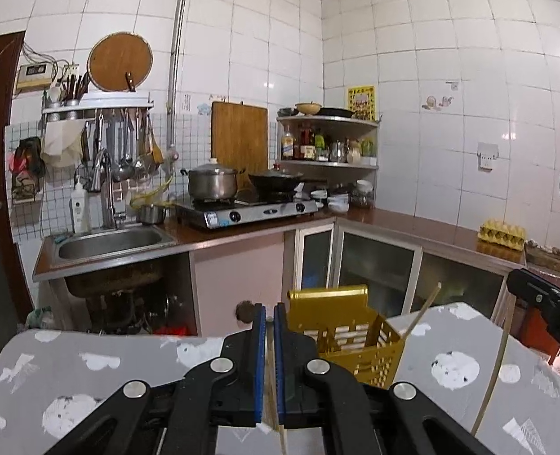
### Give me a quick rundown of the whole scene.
It's a kitchen with white tiled walls and a counter that runs along the back and turns a corner on the right, with a sink, a stove and shelves. Utensils hang on the wall above the sink. In the foreground is a patterned grey surface with an open yellow box on it, and dark gripper parts show at the bottom and right edges.

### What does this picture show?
A tiled kitchen with a sink and stove, seen across a grey patterned surface holding an open yellow box.

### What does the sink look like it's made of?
Metal, probably stainless steel

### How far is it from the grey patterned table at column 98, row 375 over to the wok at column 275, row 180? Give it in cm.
Estimated: 129.5 centimeters.

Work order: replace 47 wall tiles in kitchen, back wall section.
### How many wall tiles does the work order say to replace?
47 tiles

